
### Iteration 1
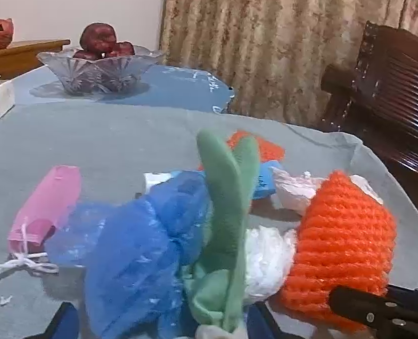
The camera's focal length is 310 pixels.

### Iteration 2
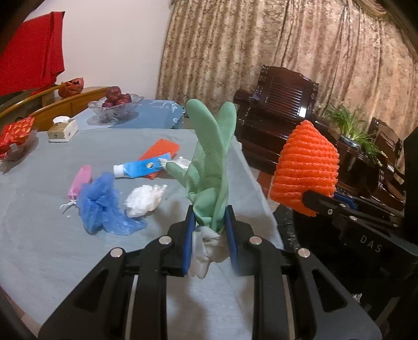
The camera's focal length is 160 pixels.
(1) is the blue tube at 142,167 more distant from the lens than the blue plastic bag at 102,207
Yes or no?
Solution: yes
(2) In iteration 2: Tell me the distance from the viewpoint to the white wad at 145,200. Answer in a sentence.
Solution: The depth is 0.24m.
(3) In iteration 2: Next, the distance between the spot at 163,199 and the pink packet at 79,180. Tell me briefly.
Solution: About 0.18m, straight-line.
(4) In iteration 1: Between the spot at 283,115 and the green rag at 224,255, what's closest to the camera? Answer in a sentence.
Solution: The nearer one is the green rag at 224,255.
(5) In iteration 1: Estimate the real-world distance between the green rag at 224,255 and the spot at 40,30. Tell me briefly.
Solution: Close to 1.86m.
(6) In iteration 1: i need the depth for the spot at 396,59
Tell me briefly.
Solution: Estimated at 1.52m.
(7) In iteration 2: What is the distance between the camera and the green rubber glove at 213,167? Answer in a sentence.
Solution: That's 0.11m.
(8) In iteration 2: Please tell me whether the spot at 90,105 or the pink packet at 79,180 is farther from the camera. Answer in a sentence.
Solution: That would be the spot at 90,105.
